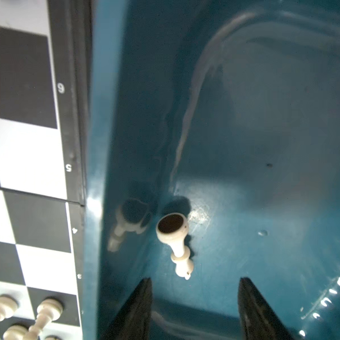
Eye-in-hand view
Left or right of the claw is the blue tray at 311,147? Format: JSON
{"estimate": "right"}

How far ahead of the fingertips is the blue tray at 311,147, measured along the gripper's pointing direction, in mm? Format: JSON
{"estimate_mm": 38}

